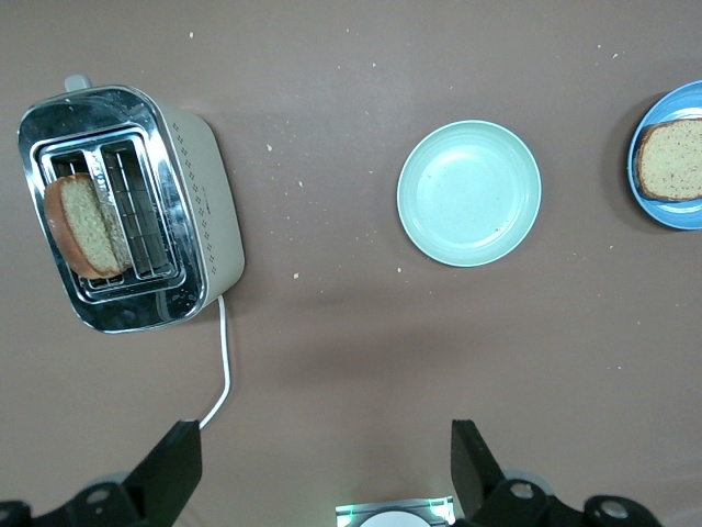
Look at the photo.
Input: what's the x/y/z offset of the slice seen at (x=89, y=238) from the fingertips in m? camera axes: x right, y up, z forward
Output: (-0.244, 0.090, 0.241)
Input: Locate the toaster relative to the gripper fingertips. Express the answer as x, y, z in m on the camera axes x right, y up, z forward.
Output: (-0.192, 0.173, 0.254)
